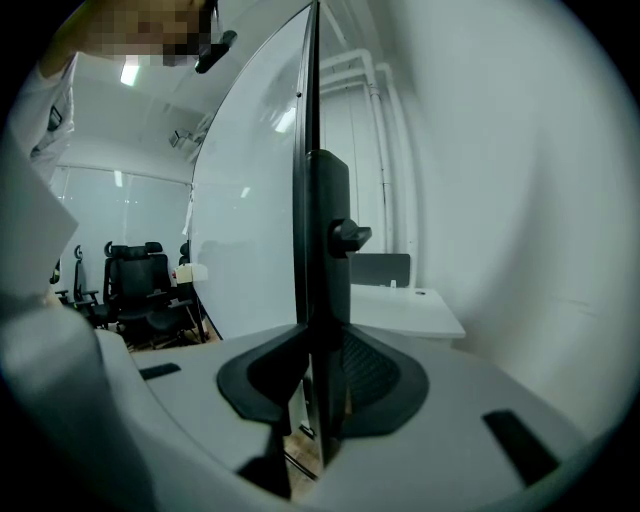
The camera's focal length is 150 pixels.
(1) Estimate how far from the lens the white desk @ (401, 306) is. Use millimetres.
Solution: 760
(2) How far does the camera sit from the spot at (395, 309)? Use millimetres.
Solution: 728
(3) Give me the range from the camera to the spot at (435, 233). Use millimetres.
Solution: 1052
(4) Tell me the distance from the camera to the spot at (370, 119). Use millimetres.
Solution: 1240
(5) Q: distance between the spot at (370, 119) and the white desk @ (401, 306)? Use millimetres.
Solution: 1739
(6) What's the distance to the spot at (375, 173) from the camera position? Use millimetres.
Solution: 1261
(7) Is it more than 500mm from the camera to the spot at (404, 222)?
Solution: yes
